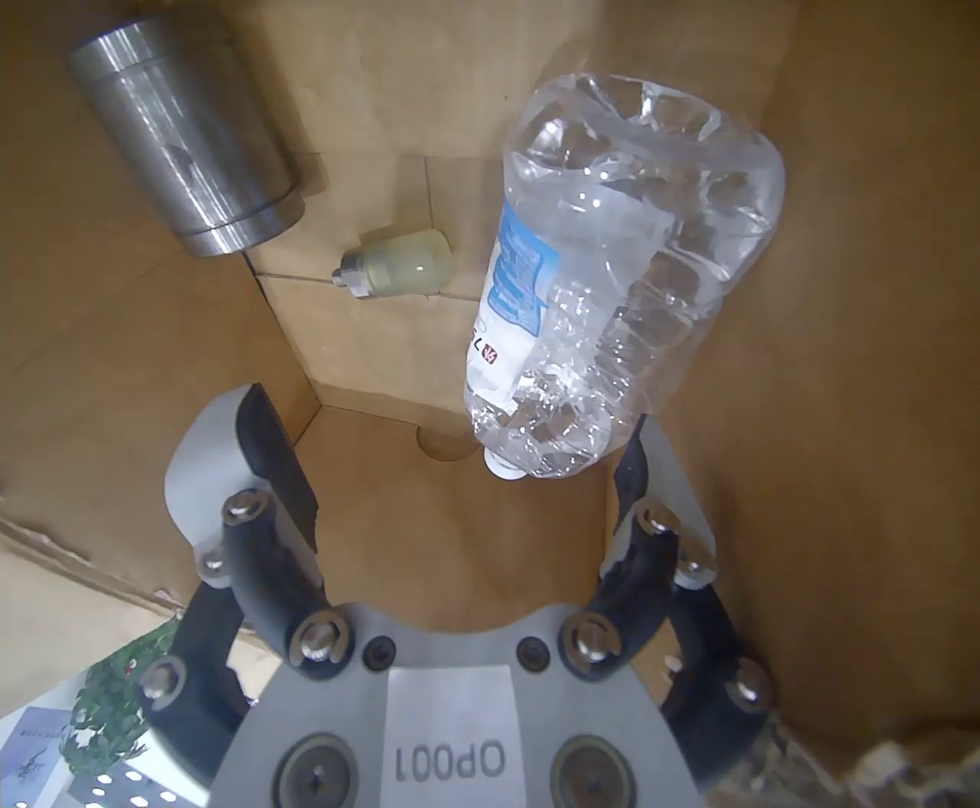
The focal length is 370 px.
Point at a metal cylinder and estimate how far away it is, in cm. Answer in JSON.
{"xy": [168, 85], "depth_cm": 10.2}
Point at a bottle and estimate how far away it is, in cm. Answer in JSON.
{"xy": [641, 200], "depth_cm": 9.7}
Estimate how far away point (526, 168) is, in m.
0.102
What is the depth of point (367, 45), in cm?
11.7
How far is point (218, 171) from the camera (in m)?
0.122
